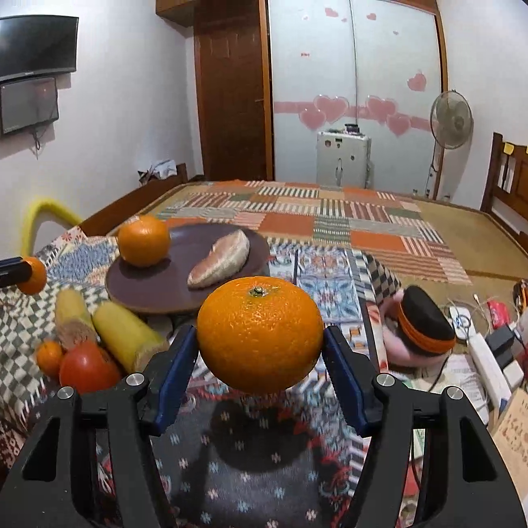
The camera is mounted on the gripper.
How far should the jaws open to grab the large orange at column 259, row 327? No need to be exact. The large orange at column 259, row 327 measures 6 cm across.
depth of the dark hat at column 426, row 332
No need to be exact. The picture puts the dark hat at column 426, row 332 at a depth of 30 cm.
